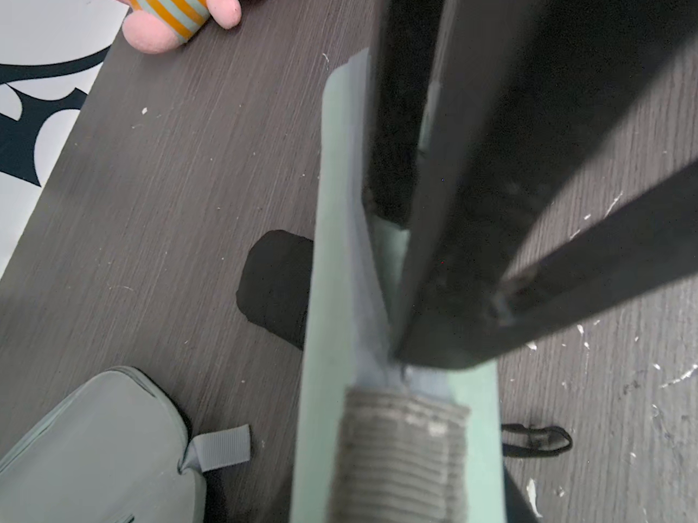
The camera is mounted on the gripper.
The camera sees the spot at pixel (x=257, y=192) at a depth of 31.2 centimeters.
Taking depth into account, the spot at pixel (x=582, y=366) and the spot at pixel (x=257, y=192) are 26.1 centimeters apart.
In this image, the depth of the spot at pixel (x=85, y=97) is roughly 48.7 centimeters.
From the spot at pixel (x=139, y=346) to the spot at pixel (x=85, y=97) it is 34.3 centimeters.
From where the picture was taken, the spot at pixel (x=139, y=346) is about 32.2 centimeters away.
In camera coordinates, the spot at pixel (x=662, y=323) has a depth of 17.8 centimeters.
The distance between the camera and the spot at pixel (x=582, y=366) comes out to 18.9 centimeters.
